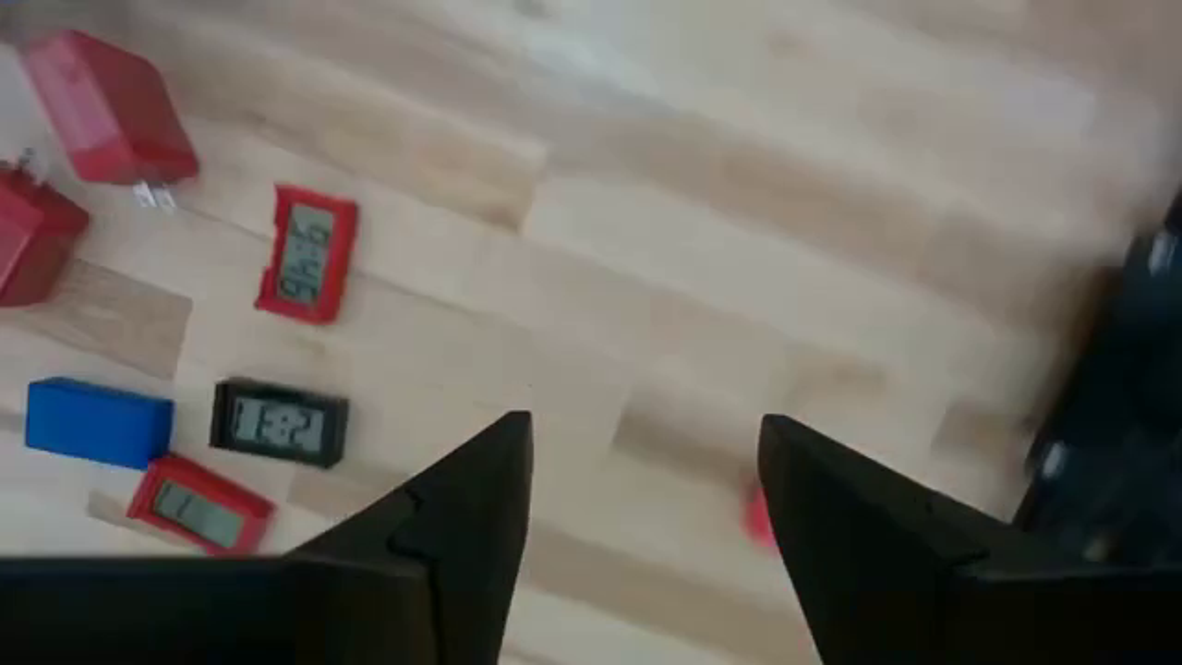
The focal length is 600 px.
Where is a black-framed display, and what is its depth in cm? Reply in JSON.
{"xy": [277, 422], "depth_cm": 29.6}
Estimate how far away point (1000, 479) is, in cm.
30.8
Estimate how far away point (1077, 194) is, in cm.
28.5
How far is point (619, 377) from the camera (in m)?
0.303
